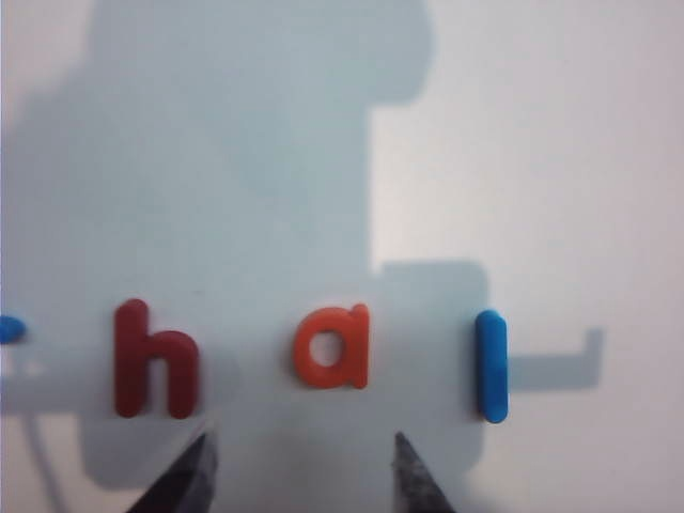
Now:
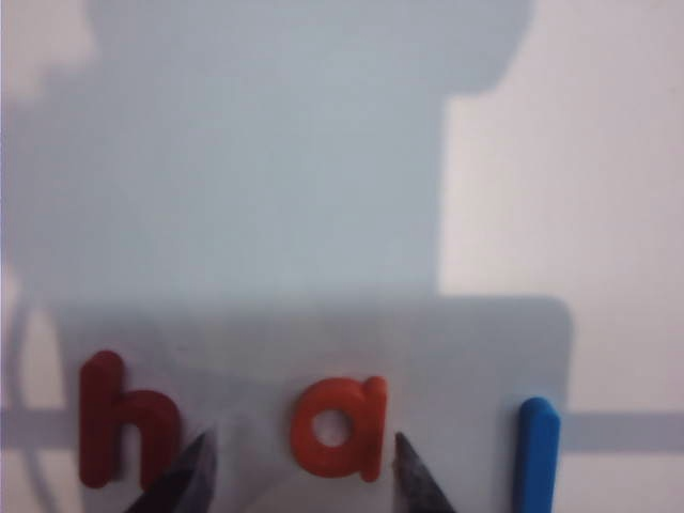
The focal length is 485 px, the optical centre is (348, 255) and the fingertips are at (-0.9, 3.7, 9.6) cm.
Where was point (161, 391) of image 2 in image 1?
[182, 331]
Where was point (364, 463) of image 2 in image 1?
[356, 374]
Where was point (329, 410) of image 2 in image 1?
[324, 332]
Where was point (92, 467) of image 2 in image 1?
[124, 400]
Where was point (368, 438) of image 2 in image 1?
[357, 353]
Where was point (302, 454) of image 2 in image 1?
[304, 371]
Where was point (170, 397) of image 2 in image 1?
[189, 335]
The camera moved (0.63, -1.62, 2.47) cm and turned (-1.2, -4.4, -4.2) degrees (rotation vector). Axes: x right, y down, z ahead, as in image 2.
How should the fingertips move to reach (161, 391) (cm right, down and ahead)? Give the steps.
Same point in image 1: (182, 331)
Lens distortion: small
With the camera's turn undone = (182, 331) rotated by (1.2, 4.4, 4.2) degrees = (218, 308)
Disparity in y = 308 - 391 = -83 px
Pixels from centre = 308 - 255 = 53 px
Depth = (focal length * move down - pixels from centre * move ahead) / disparity = (485 * (-1.62) - 53 * 2.47) / (-83) = (-785.7 - 130.91) / (-83) = -916.61 / (-83) = 11.0 cm
Right of the camera = (x - centre x) * depth / focal length = (161 - 348) * 11.0 / 485 = -4.2 cm
Down from the camera = (y - centre y) * depth / focal length = (391 - 255) * 11.0 / 485 = 3.1 cm
From the fingertips = (right, down, depth) - fingertips = (-4.2, 3.1, 11.0) - (-0.9, 3.7, 9.6) = (-3.3, -0.6, 1.4) cm
Between the fingers? maybe
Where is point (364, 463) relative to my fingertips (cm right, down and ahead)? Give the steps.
Same point in image 1: (356, 374)
Lens distortion: small
With the camera's turn undone = (356, 374) rotated by (1.2, 4.4, 4.2) degrees = (385, 365)
Disparity in y = 365 - 463 = -98 px
Pixels from centre = 365 - 255 = 110 px
Depth = (focal length * move down - pixels from centre * move ahead) / disparity = (485 * (-1.62) - 110 * 2.47) / (-98) = (-785.7 - 271.7) / (-98) = -1057.4 / (-98) = 10.8 cm
Right of the camera = (x - centre x) * depth / focal length = (364 - 348) * 10.8 / 485 = 0.4 cm
Down from the camera = (y - centre y) * depth / focal length = (463 - 255) * 10.8 / 485 = 4.6 cm
From the fingertips = (right, down, depth) - fingertips = (0.4, 4.6, 10.8) - (-0.9, 3.7, 9.6) = (1.3, 0.9, 1.2) cm
Between the fingers? maybe
